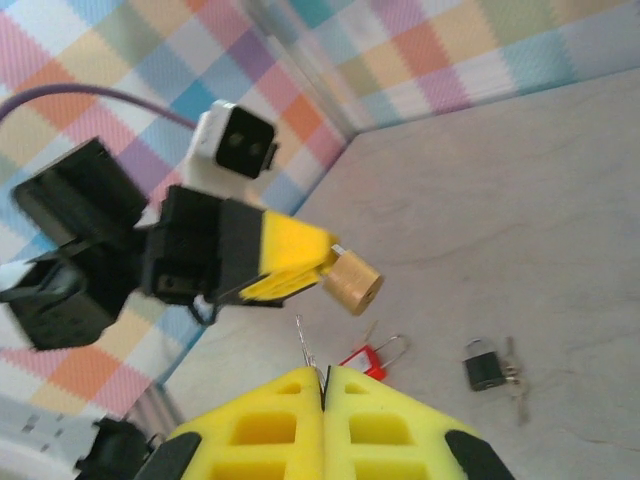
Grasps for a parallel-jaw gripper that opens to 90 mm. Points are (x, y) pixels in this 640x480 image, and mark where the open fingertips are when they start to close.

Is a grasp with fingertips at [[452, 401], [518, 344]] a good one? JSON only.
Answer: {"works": true}

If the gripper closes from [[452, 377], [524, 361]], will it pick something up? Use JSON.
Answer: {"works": true}

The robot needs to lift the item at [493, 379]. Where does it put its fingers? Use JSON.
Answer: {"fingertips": [[460, 381], [517, 364]]}

